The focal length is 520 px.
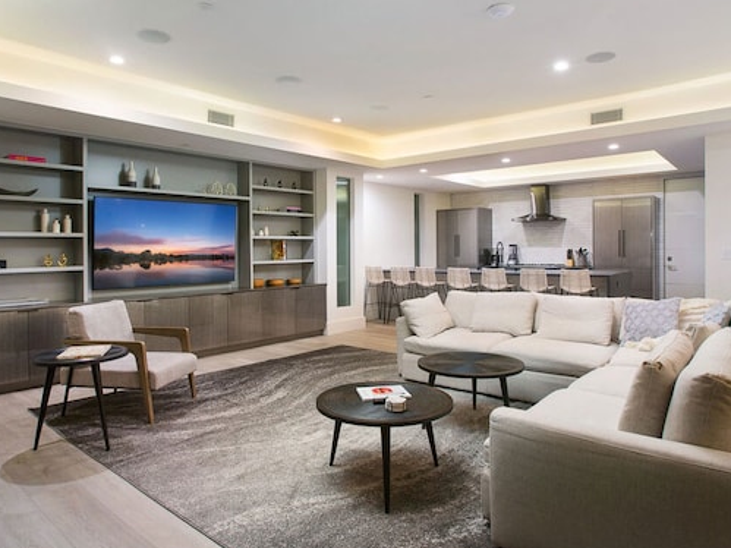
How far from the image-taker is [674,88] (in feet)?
17.1

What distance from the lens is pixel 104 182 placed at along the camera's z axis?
18.7 ft

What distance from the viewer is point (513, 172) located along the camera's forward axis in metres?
9.64

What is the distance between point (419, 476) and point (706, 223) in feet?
14.7

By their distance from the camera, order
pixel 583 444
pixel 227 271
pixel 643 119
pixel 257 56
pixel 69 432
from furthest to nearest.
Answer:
pixel 227 271 → pixel 643 119 → pixel 257 56 → pixel 69 432 → pixel 583 444

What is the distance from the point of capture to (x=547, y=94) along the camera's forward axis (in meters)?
5.46

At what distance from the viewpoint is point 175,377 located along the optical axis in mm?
3965

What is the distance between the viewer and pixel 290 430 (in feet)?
11.8

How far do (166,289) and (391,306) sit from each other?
395 cm

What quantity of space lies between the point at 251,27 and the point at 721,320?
3820 mm

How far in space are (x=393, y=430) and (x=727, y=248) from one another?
13.7ft

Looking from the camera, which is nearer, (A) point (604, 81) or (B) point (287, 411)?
(B) point (287, 411)

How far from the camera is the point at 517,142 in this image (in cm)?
626

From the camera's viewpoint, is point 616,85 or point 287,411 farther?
point 616,85

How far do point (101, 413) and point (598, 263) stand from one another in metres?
8.13

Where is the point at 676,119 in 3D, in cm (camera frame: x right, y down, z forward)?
(313, -155, 509)

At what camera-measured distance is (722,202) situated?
17.1 feet

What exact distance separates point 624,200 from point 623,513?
8.02m

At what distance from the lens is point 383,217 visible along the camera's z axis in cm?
949

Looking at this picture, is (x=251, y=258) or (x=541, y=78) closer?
(x=541, y=78)

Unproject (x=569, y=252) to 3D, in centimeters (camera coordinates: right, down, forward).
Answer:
(367, -38, 917)

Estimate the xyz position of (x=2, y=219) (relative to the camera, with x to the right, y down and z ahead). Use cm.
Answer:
(-346, -52, 503)

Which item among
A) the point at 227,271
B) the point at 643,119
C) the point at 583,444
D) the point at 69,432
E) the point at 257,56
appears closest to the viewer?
the point at 583,444
